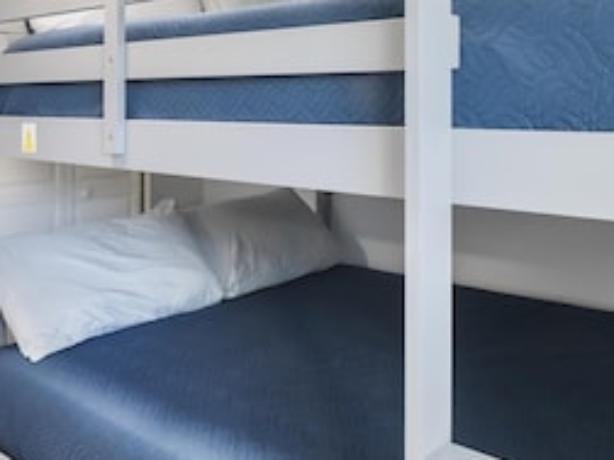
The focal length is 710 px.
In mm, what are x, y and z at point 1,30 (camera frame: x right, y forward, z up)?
(-1146, 2781, 772)

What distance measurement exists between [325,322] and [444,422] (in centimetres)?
119

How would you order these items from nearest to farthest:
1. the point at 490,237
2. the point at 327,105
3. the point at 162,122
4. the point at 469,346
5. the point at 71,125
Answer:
the point at 327,105 < the point at 162,122 < the point at 71,125 < the point at 469,346 < the point at 490,237

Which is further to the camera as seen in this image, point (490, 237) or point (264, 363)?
point (490, 237)

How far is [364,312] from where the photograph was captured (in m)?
2.28

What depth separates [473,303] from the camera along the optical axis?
94.1 inches

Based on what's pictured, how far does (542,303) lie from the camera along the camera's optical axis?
2.34m

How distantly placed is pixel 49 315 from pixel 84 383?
0.28 meters

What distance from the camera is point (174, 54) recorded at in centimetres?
134

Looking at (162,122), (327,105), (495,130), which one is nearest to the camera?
(495,130)

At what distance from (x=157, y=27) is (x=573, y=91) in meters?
0.89

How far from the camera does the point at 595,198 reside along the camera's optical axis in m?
0.84

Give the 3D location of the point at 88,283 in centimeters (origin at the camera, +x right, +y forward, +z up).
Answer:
(-60, 215, -14)

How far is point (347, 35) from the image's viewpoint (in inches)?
40.2

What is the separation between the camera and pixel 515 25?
0.91 metres

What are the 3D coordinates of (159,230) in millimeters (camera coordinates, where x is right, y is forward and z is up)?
(-473, 2460, 14)

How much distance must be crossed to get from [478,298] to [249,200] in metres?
0.98

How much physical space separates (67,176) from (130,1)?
177cm

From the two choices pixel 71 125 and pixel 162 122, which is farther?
pixel 71 125

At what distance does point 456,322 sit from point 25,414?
1.19m

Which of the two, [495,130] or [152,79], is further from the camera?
[152,79]

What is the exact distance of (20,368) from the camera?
1987mm

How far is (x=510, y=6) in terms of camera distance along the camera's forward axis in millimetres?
912
